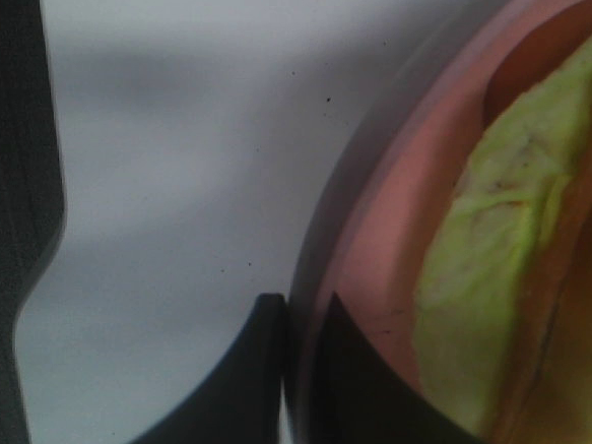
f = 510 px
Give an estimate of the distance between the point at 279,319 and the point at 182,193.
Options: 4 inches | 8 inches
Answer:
4 inches
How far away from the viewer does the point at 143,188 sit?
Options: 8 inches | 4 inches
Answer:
8 inches
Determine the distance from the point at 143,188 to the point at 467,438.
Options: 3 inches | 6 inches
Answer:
6 inches
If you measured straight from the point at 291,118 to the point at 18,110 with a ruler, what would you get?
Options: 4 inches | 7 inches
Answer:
4 inches
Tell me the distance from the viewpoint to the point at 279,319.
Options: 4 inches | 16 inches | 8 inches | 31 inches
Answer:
4 inches
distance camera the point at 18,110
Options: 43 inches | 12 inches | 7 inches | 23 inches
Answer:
7 inches
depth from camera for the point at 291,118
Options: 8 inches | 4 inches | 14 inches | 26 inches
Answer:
8 inches
